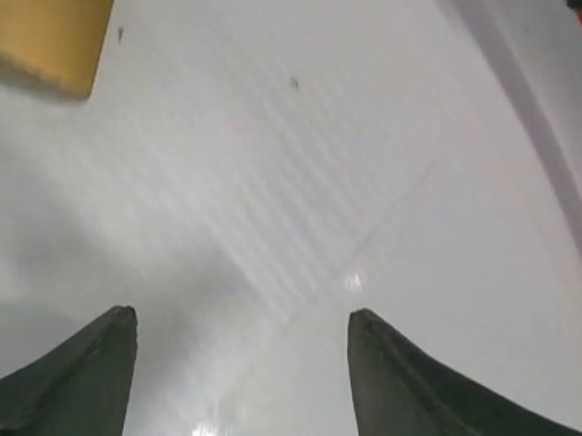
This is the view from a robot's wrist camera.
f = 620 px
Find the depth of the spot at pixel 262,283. Approximately 180 mm
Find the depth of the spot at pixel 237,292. Approximately 176 mm
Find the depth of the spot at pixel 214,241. Approximately 172 mm
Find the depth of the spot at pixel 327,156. Approximately 192 mm
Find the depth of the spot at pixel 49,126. Approximately 149 mm
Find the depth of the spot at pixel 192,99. Approximately 169 mm
